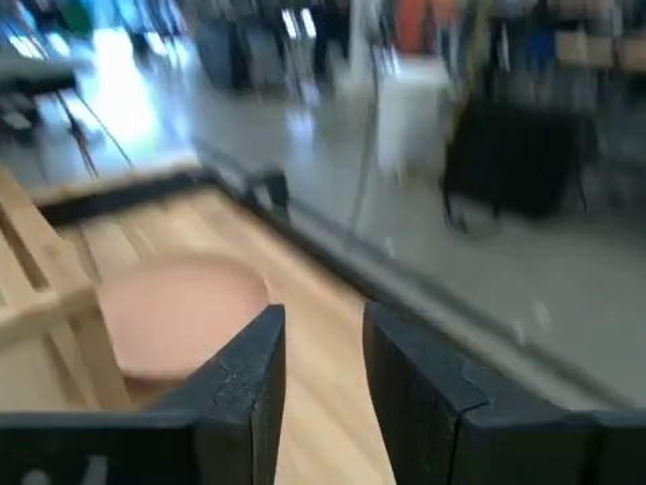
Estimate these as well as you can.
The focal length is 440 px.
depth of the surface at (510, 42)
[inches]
About 109.3 in from the camera.

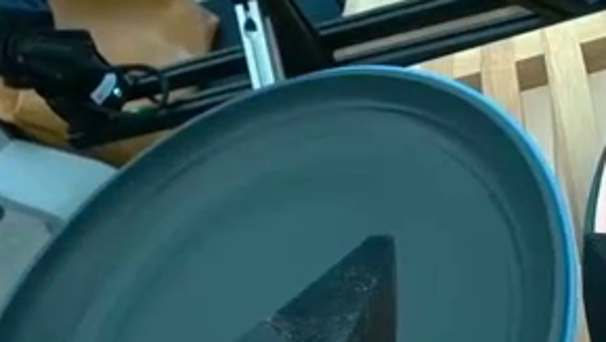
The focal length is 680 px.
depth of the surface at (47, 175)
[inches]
About 40.7 in from the camera.

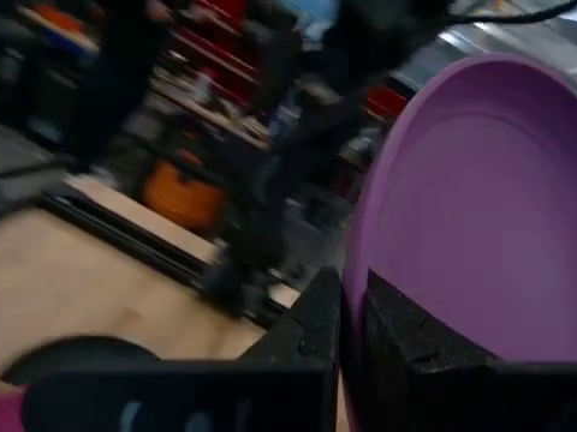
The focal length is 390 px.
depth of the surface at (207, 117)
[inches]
About 119.5 in from the camera.

